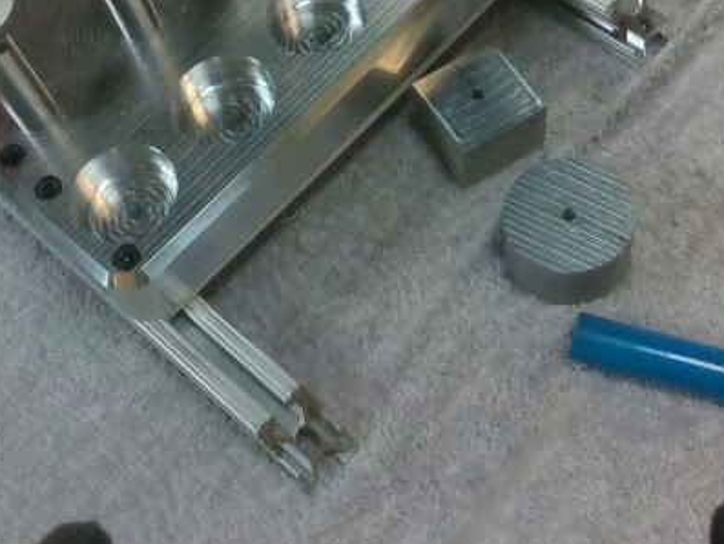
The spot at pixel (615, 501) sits 40 cm from the camera.
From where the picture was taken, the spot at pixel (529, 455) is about 41 cm away.
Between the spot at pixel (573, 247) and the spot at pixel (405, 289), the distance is 7 cm.
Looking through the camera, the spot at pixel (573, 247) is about 41 cm away.
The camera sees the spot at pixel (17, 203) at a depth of 42 cm.
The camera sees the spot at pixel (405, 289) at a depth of 44 cm.
